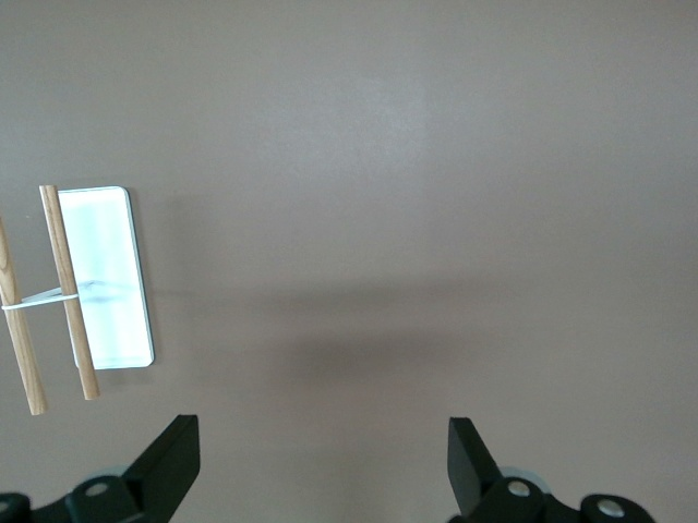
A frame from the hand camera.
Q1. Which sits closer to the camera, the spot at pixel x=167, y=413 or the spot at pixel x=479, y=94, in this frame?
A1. the spot at pixel x=479, y=94

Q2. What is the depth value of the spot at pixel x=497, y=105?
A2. 19.4 in

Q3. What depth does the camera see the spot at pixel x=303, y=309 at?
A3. 21.6 in

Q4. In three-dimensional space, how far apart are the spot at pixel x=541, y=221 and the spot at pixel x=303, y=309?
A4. 12.5 in

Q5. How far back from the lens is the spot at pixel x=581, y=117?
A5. 19.4 in

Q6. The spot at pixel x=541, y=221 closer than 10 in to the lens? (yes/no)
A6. no

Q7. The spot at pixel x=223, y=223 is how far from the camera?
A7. 20.9 in

